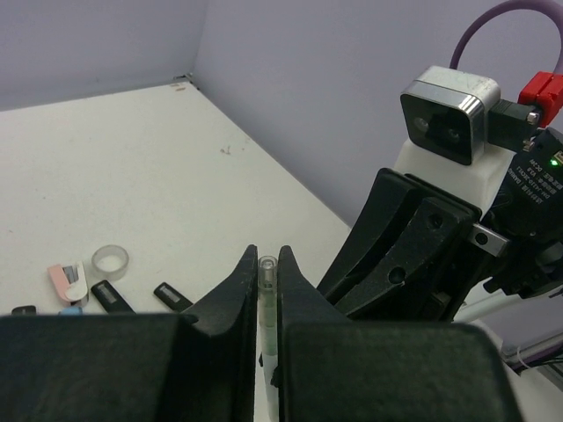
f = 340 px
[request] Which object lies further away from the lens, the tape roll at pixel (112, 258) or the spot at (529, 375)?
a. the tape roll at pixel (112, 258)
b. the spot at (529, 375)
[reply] b
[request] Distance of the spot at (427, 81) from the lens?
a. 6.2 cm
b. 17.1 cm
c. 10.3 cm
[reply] b
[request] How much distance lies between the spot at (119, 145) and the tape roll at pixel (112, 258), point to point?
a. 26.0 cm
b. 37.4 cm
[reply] a
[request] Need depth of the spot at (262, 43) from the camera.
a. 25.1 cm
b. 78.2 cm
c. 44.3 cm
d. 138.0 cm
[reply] b
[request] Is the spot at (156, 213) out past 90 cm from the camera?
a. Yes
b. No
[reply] b
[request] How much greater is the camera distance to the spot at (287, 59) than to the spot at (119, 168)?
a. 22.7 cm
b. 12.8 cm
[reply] b
